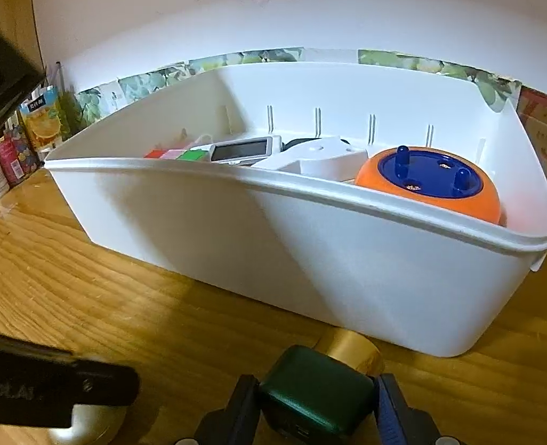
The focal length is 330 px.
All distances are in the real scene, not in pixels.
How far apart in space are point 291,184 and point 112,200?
124 millimetres

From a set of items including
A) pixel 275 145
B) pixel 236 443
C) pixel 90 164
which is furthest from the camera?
pixel 275 145

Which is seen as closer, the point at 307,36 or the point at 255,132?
the point at 307,36

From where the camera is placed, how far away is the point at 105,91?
47.7cm

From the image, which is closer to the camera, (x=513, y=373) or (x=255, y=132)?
(x=513, y=373)

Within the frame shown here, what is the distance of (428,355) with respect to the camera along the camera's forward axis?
13.7 cm

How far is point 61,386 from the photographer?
0.217ft

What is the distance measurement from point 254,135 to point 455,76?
0.230 metres

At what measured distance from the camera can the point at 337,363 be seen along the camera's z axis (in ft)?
0.340

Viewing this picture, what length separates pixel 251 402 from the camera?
0.091 metres

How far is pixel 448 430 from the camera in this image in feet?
0.342

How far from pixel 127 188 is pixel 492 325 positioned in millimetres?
210

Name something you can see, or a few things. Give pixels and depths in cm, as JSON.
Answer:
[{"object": "screen", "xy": [241, 150], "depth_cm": 28.7}, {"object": "dark green bottle", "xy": [313, 414], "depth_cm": 8.8}, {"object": "white bin", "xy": [313, 252], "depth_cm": 12.6}, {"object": "gold cap", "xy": [351, 348], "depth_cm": 11.4}]

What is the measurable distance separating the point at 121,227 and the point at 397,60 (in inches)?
10.67

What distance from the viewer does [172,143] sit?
33.0 centimetres

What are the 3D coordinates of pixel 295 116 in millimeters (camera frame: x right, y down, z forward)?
(21, -120, 356)

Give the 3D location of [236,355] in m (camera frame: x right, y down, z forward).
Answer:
(-0.019, 0.065, 0.152)

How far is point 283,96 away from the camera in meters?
0.349
